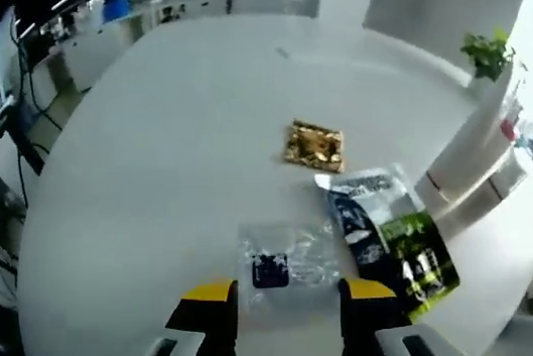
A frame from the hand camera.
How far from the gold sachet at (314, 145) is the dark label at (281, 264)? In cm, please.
14.2 centimeters.
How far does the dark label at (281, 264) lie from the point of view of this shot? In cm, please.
12.6 centimeters.
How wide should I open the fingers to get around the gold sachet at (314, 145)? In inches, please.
2.5 inches.
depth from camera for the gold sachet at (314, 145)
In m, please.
0.227 meters.
